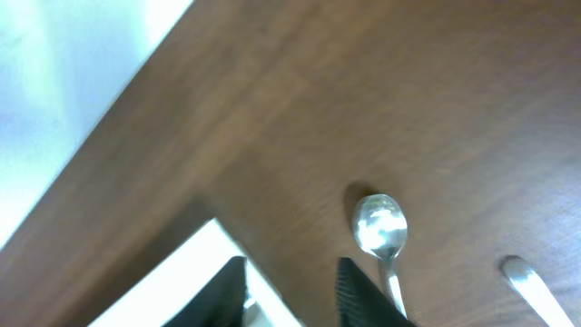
> Where does the spoon at pixel <527, 282> sit, left or right, with respect to the gripper?
right
> how much further forward from the gripper tips to the spoon at pixel <527, 282>
Answer in centimetres. Number only.
10.8
